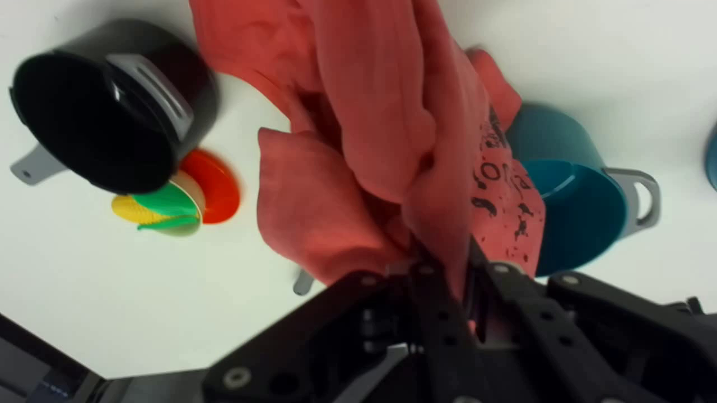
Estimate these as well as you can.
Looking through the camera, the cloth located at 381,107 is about 5.6 in away.
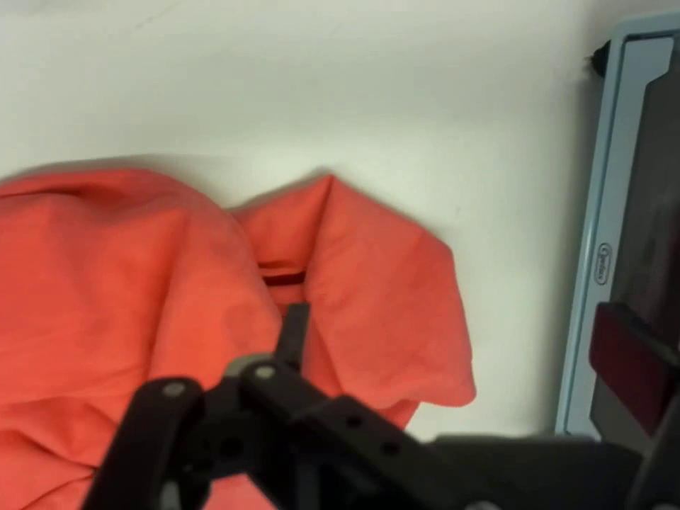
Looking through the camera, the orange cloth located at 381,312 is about 11.5 in away.
